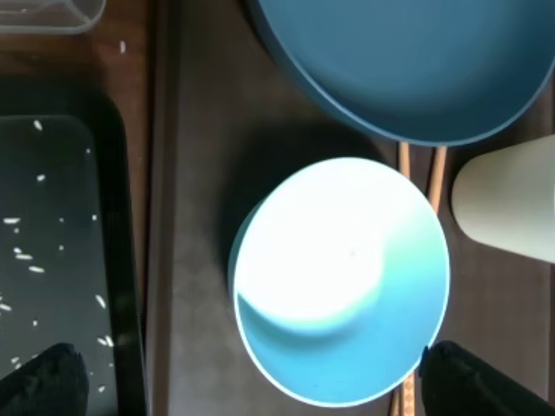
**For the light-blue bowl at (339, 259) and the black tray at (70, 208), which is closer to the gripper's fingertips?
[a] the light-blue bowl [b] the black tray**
b

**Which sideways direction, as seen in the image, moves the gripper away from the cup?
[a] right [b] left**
b

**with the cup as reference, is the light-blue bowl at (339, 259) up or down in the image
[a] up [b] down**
b

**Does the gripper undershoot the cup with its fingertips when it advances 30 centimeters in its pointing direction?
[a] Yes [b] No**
b

